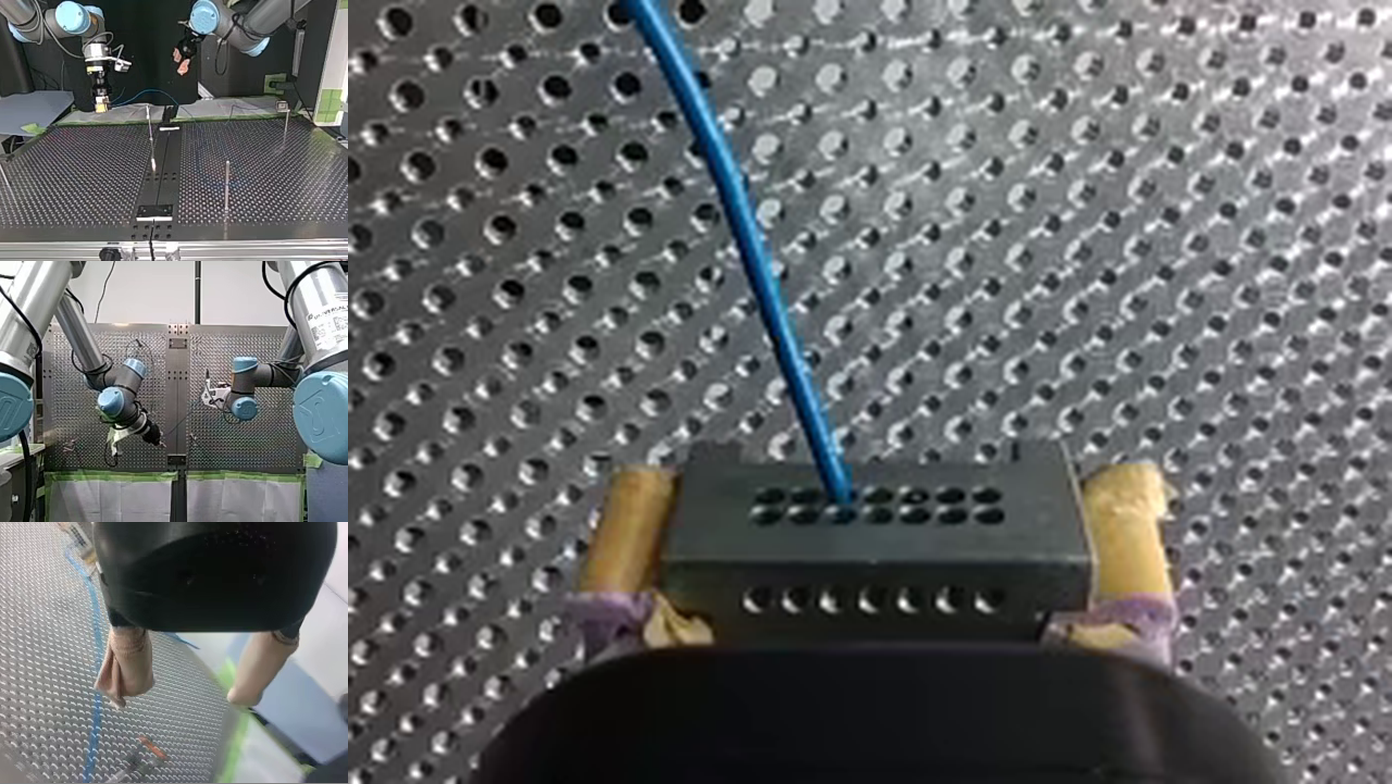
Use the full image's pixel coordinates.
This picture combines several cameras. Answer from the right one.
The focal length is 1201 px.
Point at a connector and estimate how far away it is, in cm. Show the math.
Position in the image: (873, 569)
Endpoints: (658, 546), (1085, 542)
Size in the image = sqrt((1085 - 658)**2 + (546 - 542)**2) = 427 px
Physical size ~ 4.2 cm
Distance from the camera = focal length * physical size / size in the image = 1201 * 4.2 / 427 = 11.8 cm
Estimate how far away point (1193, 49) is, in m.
0.374
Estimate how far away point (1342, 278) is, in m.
0.413
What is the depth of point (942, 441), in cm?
40.8
